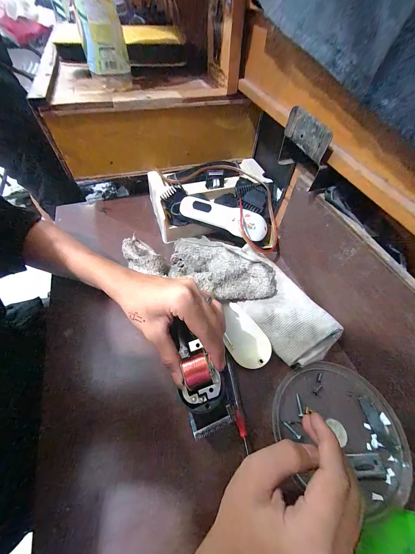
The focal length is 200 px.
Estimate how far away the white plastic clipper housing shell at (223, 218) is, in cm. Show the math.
Opposite edges: (179, 203), (267, 232)
True size ≈ 15.0 cm
Size in the image = √((267 - 179)² + (232 - 203)²) = 93 px
Depth = focal length × true size / size in the image = 200 × 15.0 / 93 = 32.3 cm
